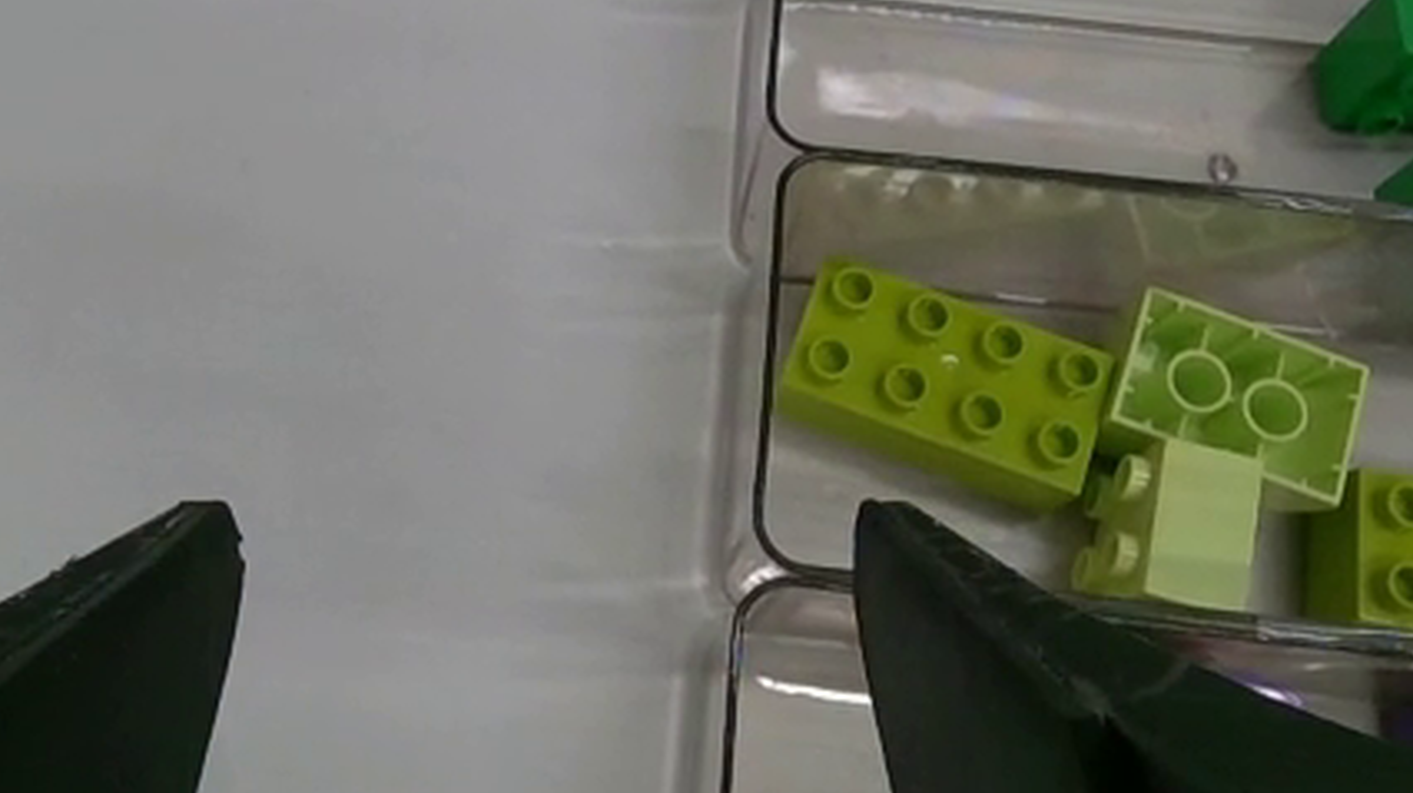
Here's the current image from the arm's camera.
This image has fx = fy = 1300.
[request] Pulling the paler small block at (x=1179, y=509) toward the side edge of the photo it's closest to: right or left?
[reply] Right
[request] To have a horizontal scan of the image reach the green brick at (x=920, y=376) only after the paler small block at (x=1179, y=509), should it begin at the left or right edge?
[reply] Right
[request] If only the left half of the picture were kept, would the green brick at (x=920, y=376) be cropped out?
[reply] Yes
